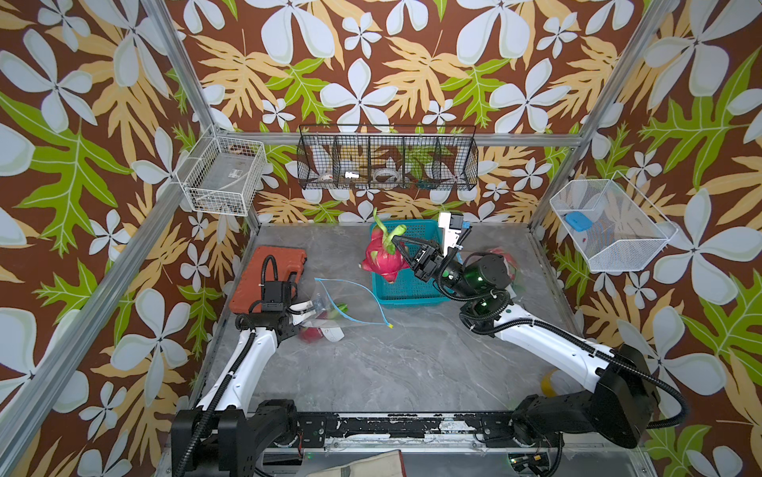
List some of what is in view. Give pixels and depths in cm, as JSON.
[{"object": "dragon fruit lower left bag", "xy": [312, 334], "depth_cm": 82.5}, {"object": "black base rail", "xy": [319, 429], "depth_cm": 75.6}, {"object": "blue sponge in basket", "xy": [576, 219], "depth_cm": 87.5}, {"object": "yellow tape roll", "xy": [549, 388], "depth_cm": 78.5}, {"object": "red plastic tool case", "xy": [287, 262], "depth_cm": 103.5}]
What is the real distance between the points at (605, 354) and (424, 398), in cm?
49.7
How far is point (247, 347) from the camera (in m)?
0.53
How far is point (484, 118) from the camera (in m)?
0.90
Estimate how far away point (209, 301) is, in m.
0.94
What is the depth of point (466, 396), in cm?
81.6
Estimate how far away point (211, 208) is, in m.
0.81
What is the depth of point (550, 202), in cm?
90.0
